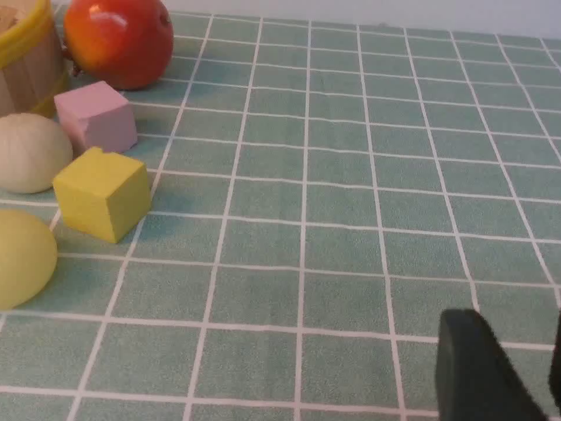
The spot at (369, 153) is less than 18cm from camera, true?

No

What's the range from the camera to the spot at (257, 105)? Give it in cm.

Roughly 42.6cm

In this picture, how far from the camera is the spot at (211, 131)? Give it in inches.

Roughly 15.6in

